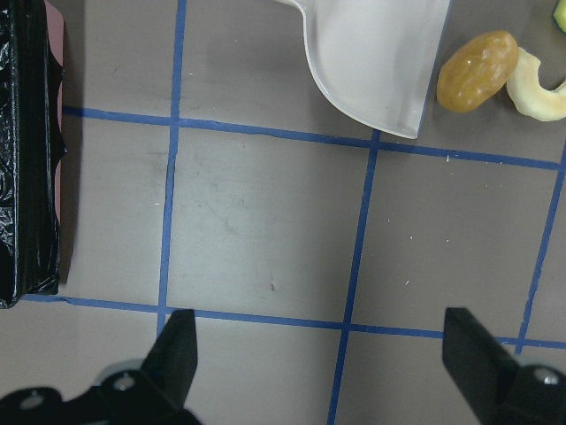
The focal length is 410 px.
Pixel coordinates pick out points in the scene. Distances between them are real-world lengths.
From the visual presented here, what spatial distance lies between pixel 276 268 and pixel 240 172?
12.9 cm

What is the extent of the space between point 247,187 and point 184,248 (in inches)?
4.30

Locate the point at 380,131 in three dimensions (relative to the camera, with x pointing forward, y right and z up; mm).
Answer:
(494, 108, 95)

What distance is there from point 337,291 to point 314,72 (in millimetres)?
270

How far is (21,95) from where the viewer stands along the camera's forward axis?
1.237 feet

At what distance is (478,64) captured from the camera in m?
0.425

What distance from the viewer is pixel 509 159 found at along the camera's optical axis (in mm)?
507

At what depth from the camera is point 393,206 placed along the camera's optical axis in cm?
51.2

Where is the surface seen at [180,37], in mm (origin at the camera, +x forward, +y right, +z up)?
(464, -123, 195)

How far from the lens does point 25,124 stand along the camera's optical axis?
1.266 feet

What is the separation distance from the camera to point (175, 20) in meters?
0.460

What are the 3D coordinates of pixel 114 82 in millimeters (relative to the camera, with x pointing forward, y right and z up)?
(470, -200, 146)

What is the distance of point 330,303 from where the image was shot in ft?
1.751

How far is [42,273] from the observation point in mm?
459

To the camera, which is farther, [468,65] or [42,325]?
[42,325]

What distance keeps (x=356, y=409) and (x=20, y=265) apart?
448 mm

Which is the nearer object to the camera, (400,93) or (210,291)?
(400,93)

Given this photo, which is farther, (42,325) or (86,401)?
(42,325)

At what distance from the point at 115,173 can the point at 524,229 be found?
51.2 centimetres

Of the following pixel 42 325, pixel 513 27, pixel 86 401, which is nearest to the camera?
pixel 86 401

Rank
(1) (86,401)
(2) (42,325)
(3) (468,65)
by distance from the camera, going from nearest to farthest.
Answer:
(1) (86,401) → (3) (468,65) → (2) (42,325)

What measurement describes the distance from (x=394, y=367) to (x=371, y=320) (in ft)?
0.256

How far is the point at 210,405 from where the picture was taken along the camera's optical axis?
555 mm
